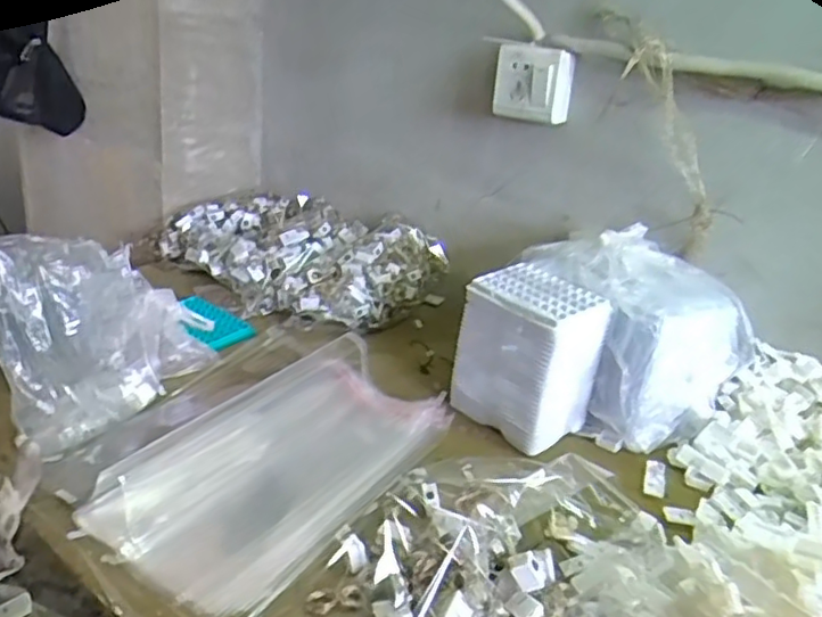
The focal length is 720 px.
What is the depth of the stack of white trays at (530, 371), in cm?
77.8
